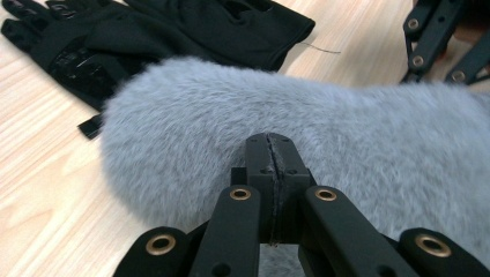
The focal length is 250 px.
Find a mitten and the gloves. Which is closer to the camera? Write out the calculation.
Mitten: at (324, 133), depth ≈ 10.4 cm
Gloves: at (156, 35), depth ≈ 21.0 cm
Depths: 10.4 < 21.0
Closer to the camera: mitten
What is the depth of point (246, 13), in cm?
22.9
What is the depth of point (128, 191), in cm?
10.3
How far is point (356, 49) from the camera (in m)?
0.232
